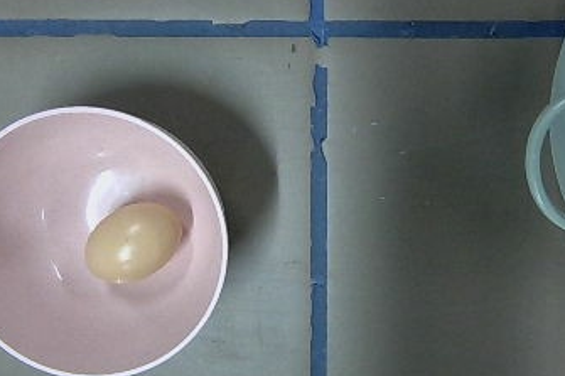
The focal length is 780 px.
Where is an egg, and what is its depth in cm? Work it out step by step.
Pixel: (132, 243)
Edge pixels: (90, 271), (174, 215)
Span in pixels = sqrt((174 - 90)^2 + (271 - 215)^2) = 101 px
Actual span ≈ 5.7 cm
Distance = focal length * actual span / span in pixels = 780 * 5.7 / 101 = 44.0 cm
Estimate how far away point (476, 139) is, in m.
0.473
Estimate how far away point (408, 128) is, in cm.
47.3
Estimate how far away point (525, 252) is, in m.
0.483
